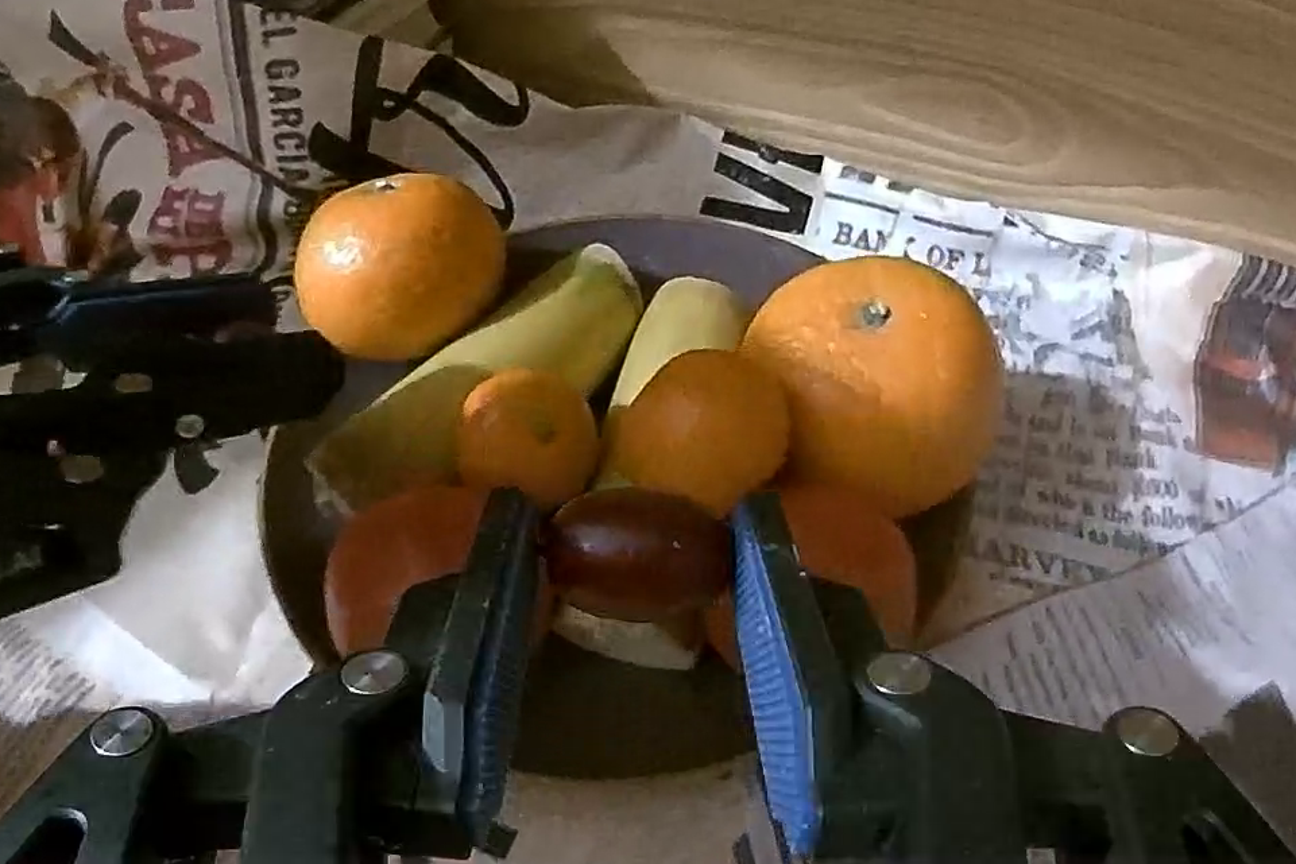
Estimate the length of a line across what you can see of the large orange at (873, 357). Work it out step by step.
Real size ≈ 6.2 cm
Edges: (831, 261), (938, 505)
Size in the image = √((938 - 831)² + (505 - 261)²) = 266 px
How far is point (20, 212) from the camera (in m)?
0.305
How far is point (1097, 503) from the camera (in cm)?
21.6
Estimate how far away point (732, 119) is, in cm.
32.3
